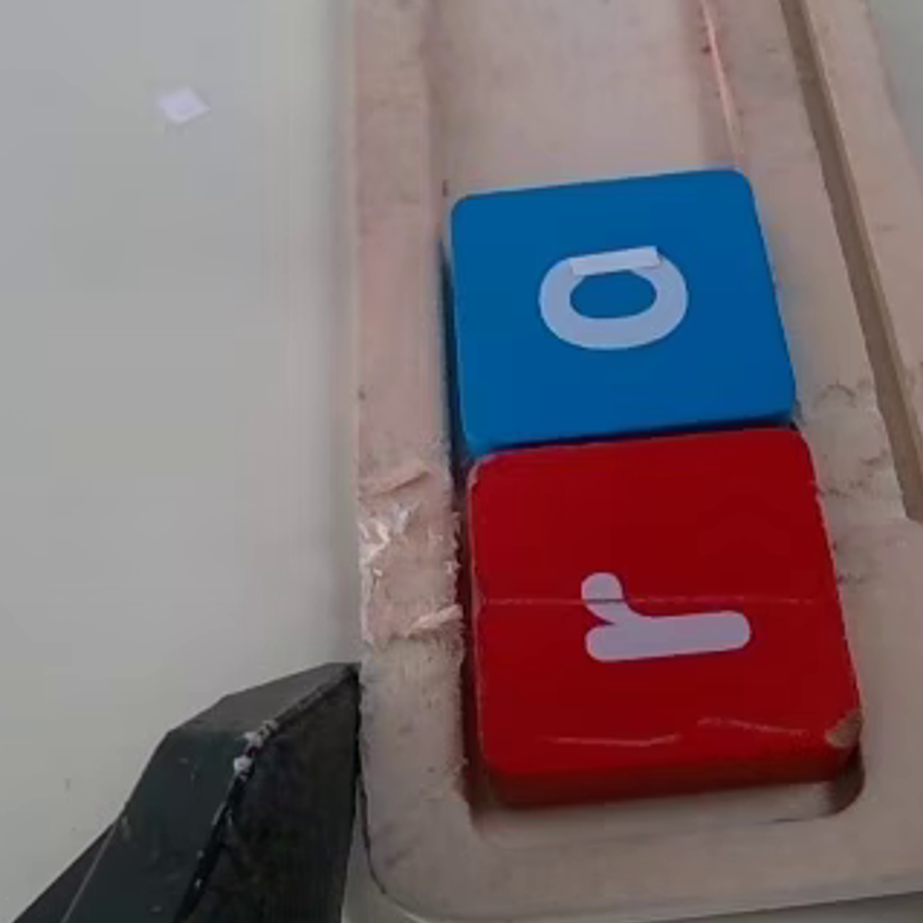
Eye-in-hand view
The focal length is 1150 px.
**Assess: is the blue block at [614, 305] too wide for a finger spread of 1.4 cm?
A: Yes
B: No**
A: Yes

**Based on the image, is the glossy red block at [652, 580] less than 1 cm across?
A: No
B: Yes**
A: No

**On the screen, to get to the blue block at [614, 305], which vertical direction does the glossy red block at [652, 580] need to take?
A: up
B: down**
A: up

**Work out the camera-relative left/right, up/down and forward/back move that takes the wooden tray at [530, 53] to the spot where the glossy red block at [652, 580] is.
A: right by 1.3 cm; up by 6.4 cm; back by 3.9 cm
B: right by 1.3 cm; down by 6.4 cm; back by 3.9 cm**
B: right by 1.3 cm; down by 6.4 cm; back by 3.9 cm

